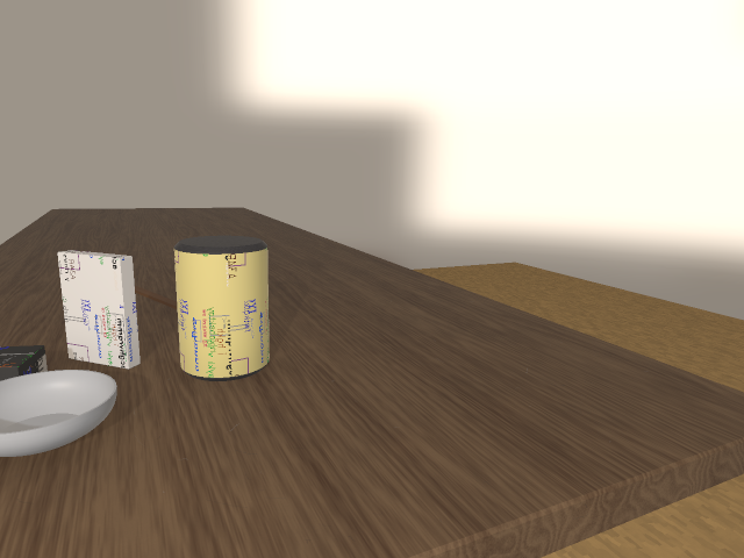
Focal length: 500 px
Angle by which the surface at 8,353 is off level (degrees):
0
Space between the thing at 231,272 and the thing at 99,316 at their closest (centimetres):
3.7
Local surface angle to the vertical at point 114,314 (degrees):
0
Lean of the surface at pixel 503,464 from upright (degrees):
90
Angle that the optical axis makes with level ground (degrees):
12
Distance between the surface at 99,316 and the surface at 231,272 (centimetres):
13.2
